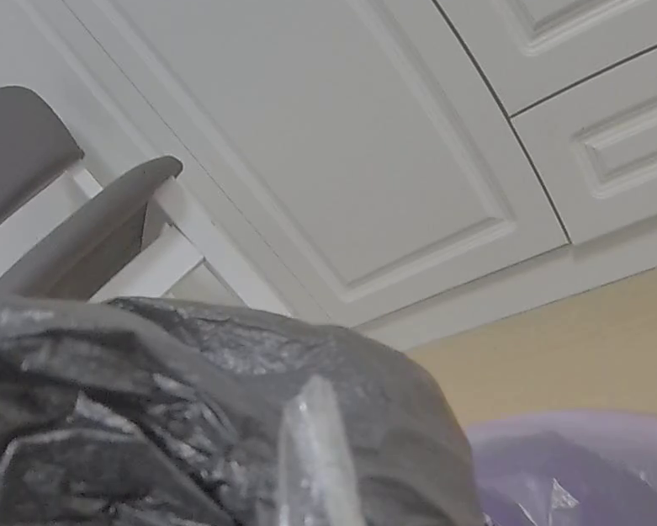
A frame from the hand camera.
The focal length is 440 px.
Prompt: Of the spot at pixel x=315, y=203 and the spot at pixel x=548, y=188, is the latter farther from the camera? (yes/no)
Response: No.

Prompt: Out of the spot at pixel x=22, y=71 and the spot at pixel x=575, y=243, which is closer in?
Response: The spot at pixel x=575, y=243.

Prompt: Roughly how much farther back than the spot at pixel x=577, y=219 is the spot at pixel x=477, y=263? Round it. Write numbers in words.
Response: Three inches.

